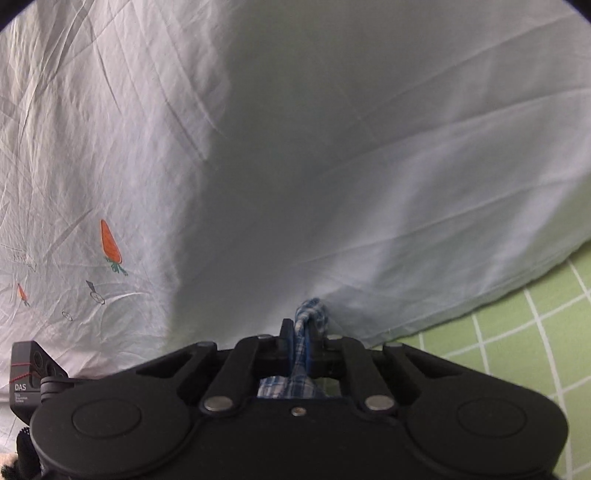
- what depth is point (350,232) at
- 14.4 centimeters
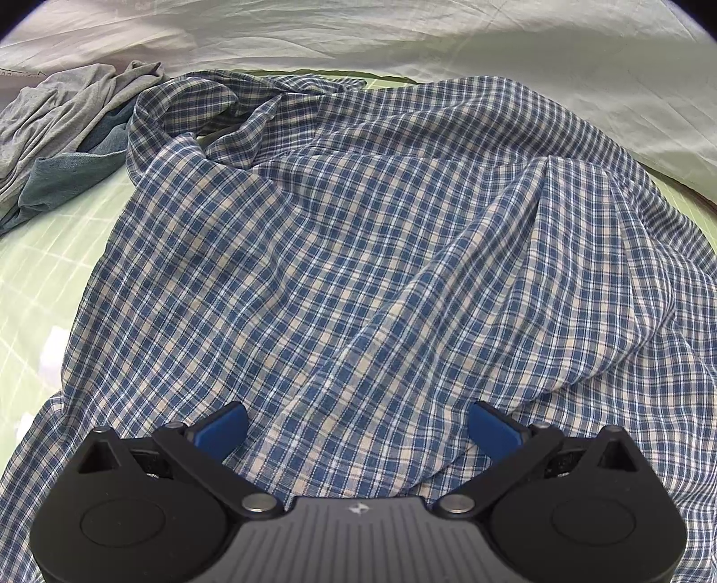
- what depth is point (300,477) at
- 12.2 centimeters
